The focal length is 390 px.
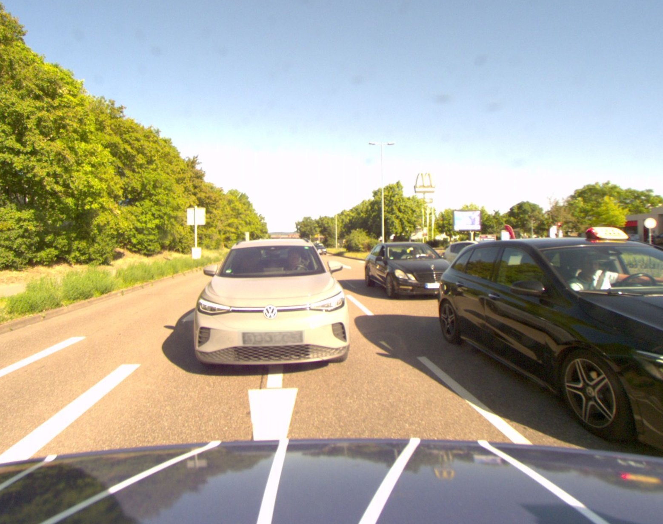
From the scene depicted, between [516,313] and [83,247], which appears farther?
[83,247]

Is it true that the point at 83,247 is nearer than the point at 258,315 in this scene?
No

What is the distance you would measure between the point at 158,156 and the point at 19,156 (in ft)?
57.2

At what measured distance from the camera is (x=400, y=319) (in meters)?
8.40

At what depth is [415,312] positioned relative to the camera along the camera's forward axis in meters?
9.25

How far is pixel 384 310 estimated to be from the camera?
374 inches

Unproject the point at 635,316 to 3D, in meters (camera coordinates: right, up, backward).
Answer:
(2.41, -0.43, -3.48)

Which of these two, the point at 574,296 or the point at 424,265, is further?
the point at 424,265

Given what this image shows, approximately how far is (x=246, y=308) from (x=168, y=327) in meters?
4.34

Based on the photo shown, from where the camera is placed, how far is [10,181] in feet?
42.8

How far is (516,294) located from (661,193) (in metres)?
82.3

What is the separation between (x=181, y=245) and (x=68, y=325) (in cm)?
3123

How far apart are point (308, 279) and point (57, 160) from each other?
13668mm

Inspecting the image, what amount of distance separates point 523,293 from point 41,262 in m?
18.9

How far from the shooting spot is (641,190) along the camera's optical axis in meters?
68.7

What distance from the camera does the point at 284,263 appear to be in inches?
225

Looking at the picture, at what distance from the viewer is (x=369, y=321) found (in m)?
8.26

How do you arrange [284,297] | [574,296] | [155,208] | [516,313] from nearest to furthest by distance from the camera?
[516,313] → [284,297] → [574,296] → [155,208]

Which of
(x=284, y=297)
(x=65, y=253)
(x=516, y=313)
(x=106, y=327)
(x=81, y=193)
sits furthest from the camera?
(x=65, y=253)

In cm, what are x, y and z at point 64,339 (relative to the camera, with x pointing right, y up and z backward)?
(-507, -147, -682)

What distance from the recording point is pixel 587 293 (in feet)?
16.0

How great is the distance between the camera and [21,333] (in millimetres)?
7207

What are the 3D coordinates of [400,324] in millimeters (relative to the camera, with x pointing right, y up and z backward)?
(1287, -1209, -7945)
